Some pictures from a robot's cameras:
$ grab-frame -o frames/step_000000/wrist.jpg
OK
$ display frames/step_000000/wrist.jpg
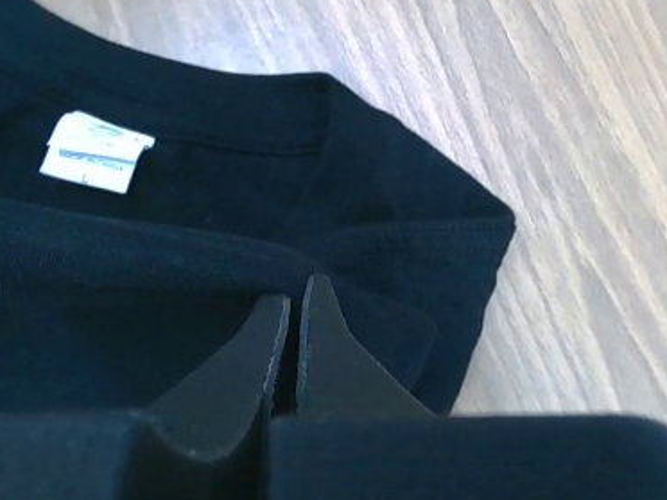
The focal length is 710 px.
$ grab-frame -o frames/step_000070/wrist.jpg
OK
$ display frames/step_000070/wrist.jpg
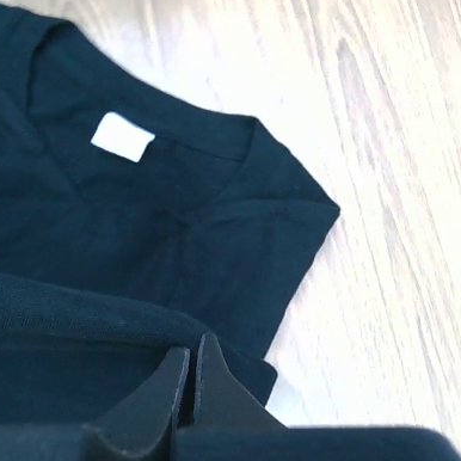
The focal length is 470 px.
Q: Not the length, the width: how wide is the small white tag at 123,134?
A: 0.022 m.
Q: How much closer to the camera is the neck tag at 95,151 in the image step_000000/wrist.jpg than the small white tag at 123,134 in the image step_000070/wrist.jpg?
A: 0.053 m.
